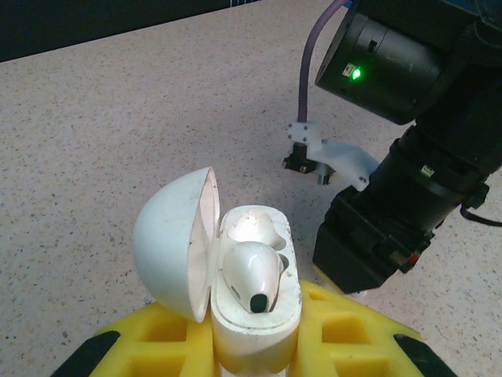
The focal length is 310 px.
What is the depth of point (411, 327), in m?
0.270
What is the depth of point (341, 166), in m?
0.230
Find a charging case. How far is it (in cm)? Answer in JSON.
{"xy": [182, 241], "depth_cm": 6.0}
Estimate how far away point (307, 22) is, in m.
0.609
